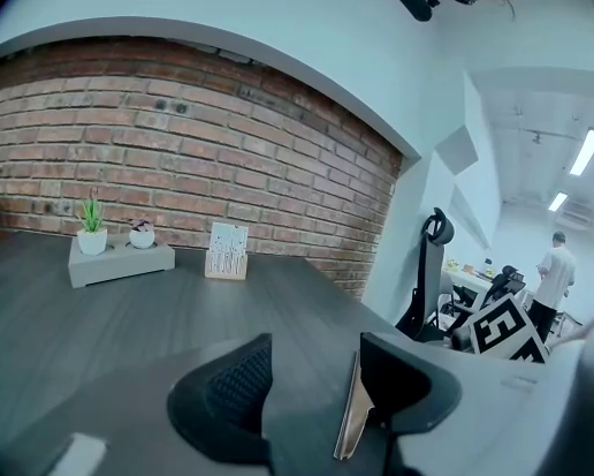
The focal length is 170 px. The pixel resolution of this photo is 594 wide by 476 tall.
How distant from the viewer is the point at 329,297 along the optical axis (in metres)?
0.441

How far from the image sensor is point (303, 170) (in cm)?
66.1

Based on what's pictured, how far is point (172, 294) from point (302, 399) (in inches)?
11.75

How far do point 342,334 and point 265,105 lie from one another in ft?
2.364

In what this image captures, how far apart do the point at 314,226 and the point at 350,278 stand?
40.3cm

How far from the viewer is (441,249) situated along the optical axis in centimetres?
82.4

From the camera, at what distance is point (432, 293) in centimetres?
73.1

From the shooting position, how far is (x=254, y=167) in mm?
586

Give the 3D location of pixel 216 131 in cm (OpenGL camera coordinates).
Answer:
(-26.0, 34.1, -50.3)

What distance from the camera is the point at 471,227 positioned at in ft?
6.249

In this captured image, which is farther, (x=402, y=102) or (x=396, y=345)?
(x=402, y=102)

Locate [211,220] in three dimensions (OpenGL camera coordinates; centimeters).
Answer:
(-28.9, 6.1, -56.7)

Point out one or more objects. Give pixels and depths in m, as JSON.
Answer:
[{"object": "clip", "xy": [349, 406], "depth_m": 0.150}]

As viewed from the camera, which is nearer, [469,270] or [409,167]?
[409,167]

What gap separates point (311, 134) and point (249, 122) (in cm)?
23.7

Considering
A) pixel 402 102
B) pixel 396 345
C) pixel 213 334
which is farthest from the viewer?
pixel 402 102

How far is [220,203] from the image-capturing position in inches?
22.33

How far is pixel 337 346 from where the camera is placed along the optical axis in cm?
26.2
